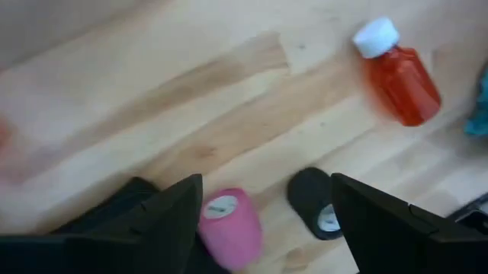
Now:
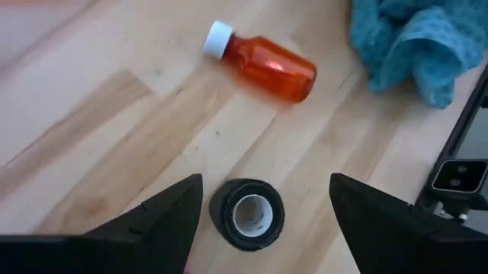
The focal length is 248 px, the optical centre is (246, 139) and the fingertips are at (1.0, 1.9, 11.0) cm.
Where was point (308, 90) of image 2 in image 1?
[424, 119]
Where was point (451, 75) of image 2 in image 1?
out of view
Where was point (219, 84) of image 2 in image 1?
[346, 79]
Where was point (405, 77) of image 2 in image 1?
out of view
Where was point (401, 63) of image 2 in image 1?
out of view
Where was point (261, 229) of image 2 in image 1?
[332, 225]
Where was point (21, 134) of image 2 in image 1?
[165, 68]
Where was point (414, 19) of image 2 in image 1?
out of view
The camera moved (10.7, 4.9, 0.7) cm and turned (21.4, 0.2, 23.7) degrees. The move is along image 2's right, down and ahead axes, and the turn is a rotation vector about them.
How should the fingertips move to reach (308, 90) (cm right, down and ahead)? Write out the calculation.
In image 1: (424, 119)
Lens distortion: small
With the camera's turn undone = (424, 119) rotated by (-21.4, -0.2, -23.7) degrees = (416, 140)
Parallax in x = 416 - 308 = 108 px
Pixels from centre = 416 - 246 = 170 px
Depth = (focal length × move right - pixels from centre × move ahead) / parallax = (248 × 10.7 - 170 × 0.7) / 108 = (2653.6 - 119) / 108 = 2534.6 / 108 = 23.5 cm
Right of the camera = (x - centre x) × depth / focal length = (308 - 246) × 23.5 / 248 = 5.9 cm
Down from the camera = (y - centre y) × depth / focal length = (90 - 139) × 23.5 / 248 = -4.6 cm
From the fingertips = (right, down, depth) - fingertips = (5.9, -4.6, 23.5) - (1.0, 1.9, 11.0) = (4.9, -6.5, 12.5) cm
If I closed now, would that point be between the fingertips? no
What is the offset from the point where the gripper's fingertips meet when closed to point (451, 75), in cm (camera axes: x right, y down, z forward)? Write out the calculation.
In image 1: out of view, so can't triangulate
Depth ≈ 22.3 cm
Right of the camera ≈ 18.7 cm
Down from the camera ≈ -5.8 cm
From the fingertips = (right, down, depth) - fingertips = (18.7, -5.8, 22.3) - (1.0, 1.9, 11.0) = (17.7, -7.7, 11.3) cm
If I closed now, would that point be between the fingertips? no
